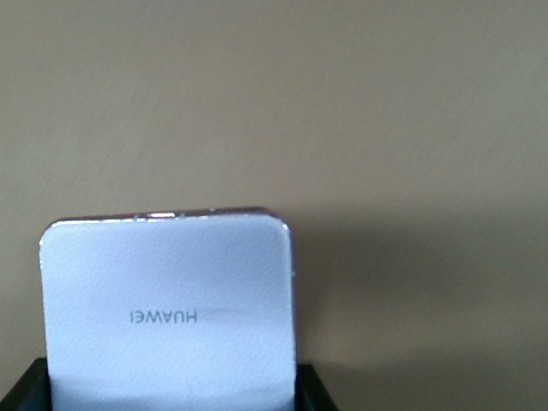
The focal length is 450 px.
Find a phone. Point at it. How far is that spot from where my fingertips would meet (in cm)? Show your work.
Where the fingertips would meet: pixel (180, 377), depth ≈ 16.4 cm
Phone: pixel (168, 304), depth ≈ 13.2 cm
Forward = object depth - fingertip depth = 13.2 - 16.4 = -3.2 cm
Right of the fingertips ≈ -0.1 cm
Down from the fingertips ≈ -3.3 cm
Distance = √(forward² + right² + down²) = √((-3.2)² + (-0.1)² + (-3.3)²) = 4.6 cm
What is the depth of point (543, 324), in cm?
14.8
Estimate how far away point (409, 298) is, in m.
0.151
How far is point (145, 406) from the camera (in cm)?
13.3
